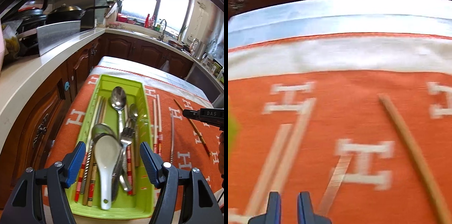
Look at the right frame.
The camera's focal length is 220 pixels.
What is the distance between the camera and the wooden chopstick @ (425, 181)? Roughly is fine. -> About 16 centimeters
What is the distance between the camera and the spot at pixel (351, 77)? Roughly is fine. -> About 24 centimeters
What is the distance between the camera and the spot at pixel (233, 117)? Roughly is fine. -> About 23 centimeters
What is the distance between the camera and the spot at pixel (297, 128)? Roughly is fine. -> About 21 centimeters
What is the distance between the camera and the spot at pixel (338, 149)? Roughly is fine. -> About 19 centimeters
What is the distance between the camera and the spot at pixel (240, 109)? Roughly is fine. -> About 23 centimeters
